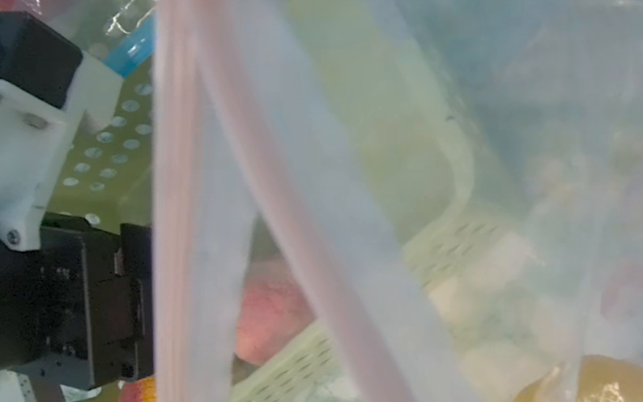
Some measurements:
the spot at (121, 283) z distance from camera ... 28.5 centimetres
the spot at (53, 84) distance to camera ... 29.7 centimetres
the spot at (32, 117) camera range ... 29.7 centimetres
depth to the spot at (51, 379) ... 28.8 centimetres
the spot at (32, 117) → the spot at (121, 283) length ... 7.5 centimetres
